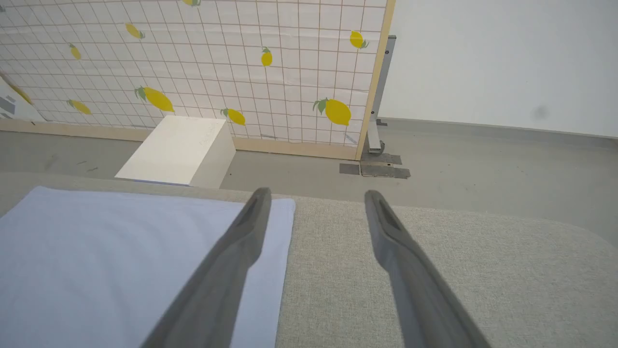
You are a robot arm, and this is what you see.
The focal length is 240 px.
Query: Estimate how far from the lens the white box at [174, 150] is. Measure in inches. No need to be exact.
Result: approximately 26in
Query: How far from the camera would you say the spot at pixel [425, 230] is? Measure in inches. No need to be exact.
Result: approximately 11in
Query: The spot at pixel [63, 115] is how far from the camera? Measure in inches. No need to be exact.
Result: approximately 32in
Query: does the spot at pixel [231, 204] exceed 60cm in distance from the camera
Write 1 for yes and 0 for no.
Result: 0
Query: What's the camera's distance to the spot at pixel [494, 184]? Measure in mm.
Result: approximately 732mm
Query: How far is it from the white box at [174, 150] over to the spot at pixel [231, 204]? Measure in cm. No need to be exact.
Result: approximately 45cm
